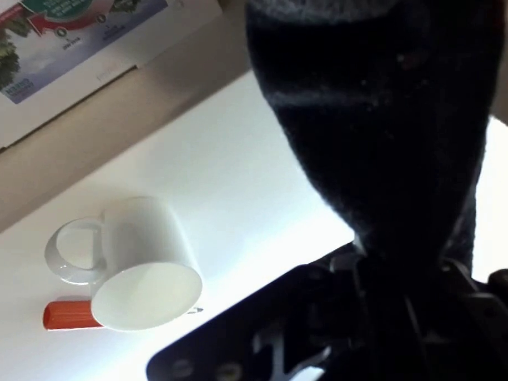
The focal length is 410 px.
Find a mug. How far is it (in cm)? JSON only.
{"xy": [143, 278], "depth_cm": 33.8}
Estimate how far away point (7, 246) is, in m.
0.374
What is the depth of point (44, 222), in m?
0.375
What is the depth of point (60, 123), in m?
0.484
